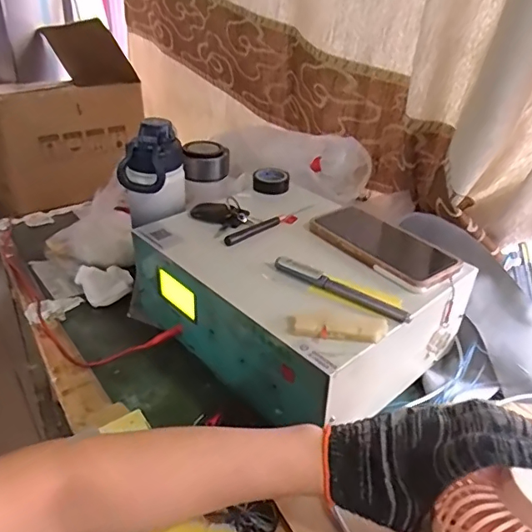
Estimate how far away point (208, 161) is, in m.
0.682
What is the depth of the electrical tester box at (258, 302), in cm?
59.5
